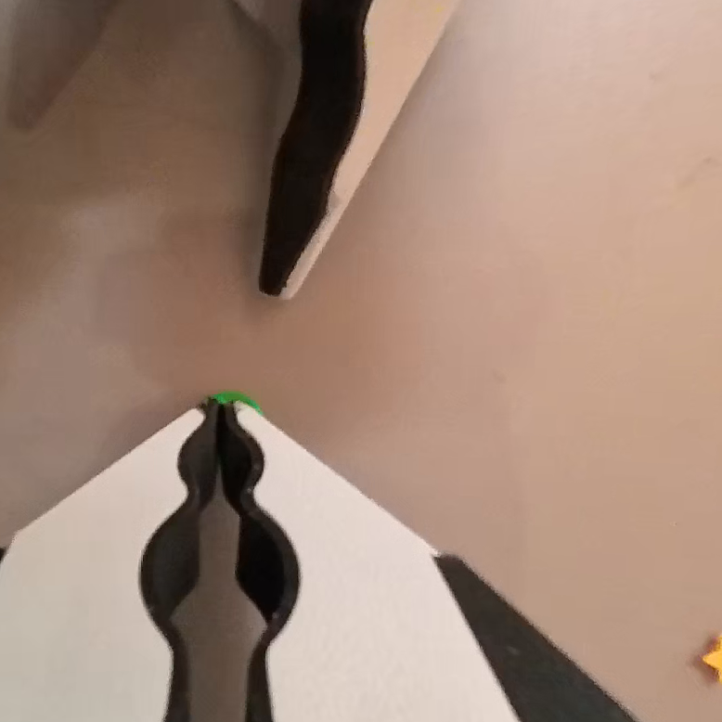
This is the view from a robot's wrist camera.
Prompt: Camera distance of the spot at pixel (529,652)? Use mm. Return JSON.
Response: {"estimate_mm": 82}

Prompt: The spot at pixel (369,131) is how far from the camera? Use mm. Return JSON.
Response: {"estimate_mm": 135}

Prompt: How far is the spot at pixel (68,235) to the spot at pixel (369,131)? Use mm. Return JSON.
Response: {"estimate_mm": 70}

